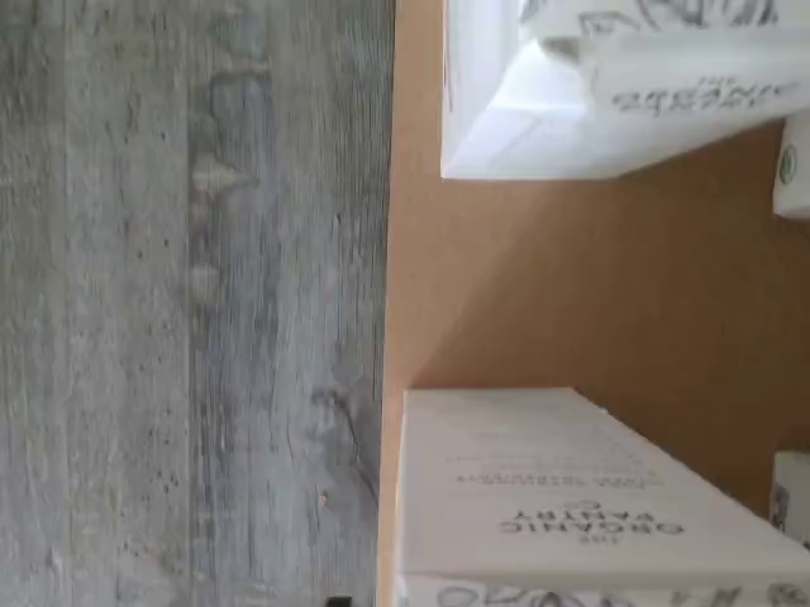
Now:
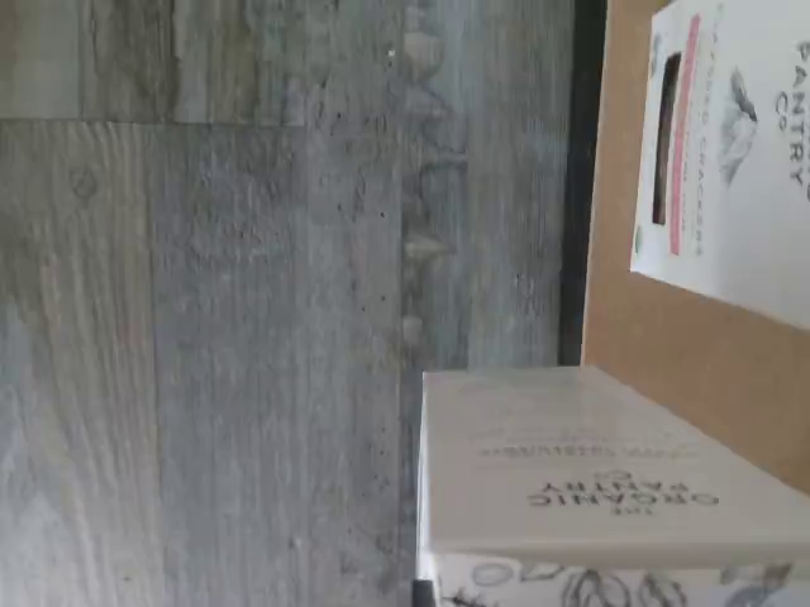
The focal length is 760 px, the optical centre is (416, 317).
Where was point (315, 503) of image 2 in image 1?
[80, 509]
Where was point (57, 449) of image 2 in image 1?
out of view
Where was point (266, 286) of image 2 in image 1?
[13, 223]
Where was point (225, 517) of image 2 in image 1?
out of view
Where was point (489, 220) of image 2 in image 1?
[299, 145]
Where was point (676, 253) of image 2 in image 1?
[455, 110]
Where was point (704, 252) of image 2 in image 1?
[466, 78]
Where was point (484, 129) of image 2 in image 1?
[289, 31]
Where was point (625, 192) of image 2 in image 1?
[431, 75]
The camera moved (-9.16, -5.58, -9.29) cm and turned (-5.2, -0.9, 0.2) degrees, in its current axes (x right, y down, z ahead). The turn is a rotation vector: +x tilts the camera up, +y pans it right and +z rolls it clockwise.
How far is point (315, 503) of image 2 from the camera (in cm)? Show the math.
Same point in image 1: (80, 509)
Lens distortion: small
Without the rotation = (80, 509) rotated by (5.2, 0.9, -0.2) degrees = (101, 437)
Parallax in x = 101 - 315 = -214 px
Pixels from centre = 101 - 416 = -315 px
Depth = (focal length · move right - pixels from centre · move ahead) / parallax = (760 · (-9.16) - (-315) · (-9.29)) / (-214) = (-6961.6 - 2926.35) / (-214) = -9887.95 / (-214) = 46.2 cm
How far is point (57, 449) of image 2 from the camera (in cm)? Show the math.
Same point in image 1: out of view, so can't triangulate
Estimated depth ≈ 45.3 cm
